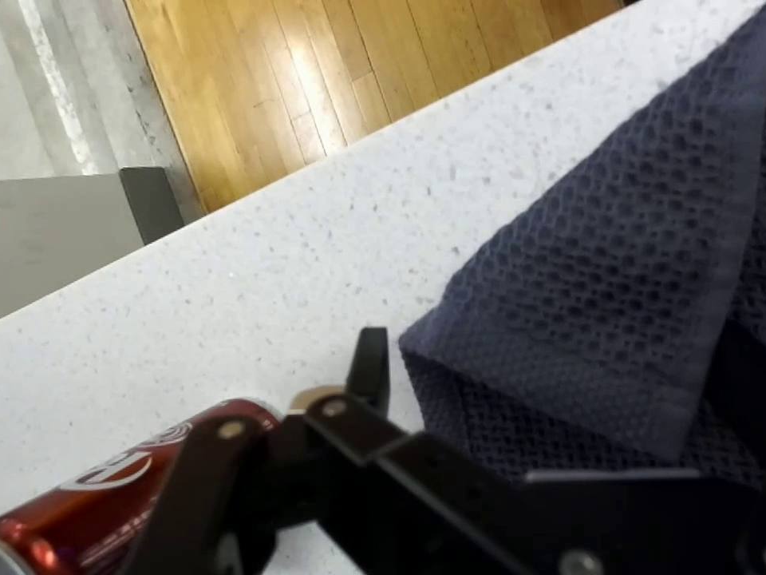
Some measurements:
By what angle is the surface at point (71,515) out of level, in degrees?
88
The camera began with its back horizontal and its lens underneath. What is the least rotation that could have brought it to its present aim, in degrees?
35
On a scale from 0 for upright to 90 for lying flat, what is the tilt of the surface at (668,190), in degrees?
77
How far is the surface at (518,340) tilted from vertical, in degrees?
76
